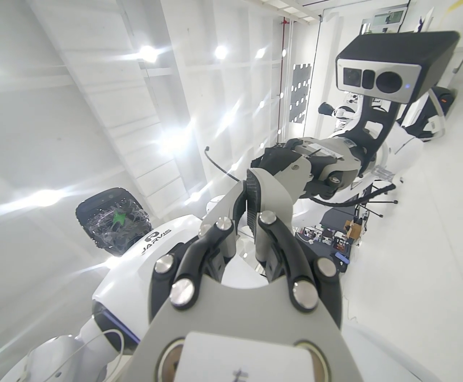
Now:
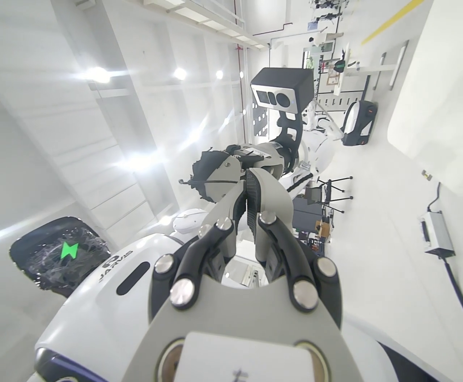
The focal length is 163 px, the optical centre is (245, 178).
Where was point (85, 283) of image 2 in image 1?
[131, 252]
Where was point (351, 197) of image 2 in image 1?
[396, 201]
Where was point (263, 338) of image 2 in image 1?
on the gripper
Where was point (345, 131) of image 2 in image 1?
[404, 123]
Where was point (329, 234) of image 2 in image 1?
[359, 237]
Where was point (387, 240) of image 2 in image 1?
[434, 257]
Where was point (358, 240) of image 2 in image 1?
[395, 249]
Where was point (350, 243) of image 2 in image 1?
[384, 251]
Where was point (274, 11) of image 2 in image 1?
out of view
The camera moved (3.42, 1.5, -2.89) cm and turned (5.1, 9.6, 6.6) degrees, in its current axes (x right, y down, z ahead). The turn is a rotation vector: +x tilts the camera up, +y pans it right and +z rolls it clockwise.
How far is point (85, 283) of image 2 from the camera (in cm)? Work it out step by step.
Same point in image 1: (131, 252)
Lens distortion: small
Corrected for the turn = (131, 252) rotated by (-5.1, -9.6, -6.6) degrees = (89, 301)
Parallax in y = 301 − 283 = 18 px
Pixels from centre = 301 − 178 = 123 px
Depth = (focal length × move down − pixels from centre × move ahead) ÷ parallax = (163 × 1.5 − 123 × (-2.89)) ÷ 18 = (244.5 − (-355.47)) ÷ 18 = 599.97 ÷ 18 = 33.3 cm
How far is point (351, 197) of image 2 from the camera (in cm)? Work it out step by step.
Same point in image 1: (396, 201)
Lens distortion: small
Corrected for the turn = (396, 201) rotated by (-5.1, -9.6, -6.6) degrees = (355, 198)
Parallax in x = 355 − 351 = 4 px, too small to triangulate
Depth ≈ 274.7 cm
